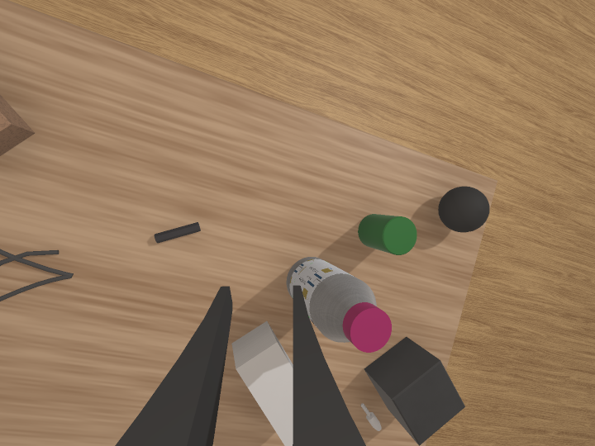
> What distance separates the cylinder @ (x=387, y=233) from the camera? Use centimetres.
Looks like 31.3 centimetres.
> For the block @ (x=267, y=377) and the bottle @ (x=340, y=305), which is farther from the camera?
The block lies farther out.
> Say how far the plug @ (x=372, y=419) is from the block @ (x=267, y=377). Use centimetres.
~15.9 centimetres
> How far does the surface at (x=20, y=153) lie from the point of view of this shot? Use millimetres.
Looks like 281 millimetres.
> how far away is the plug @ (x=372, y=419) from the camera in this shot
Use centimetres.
That's 37.5 centimetres.
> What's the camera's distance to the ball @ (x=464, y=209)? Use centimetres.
34.4 centimetres, roughly.
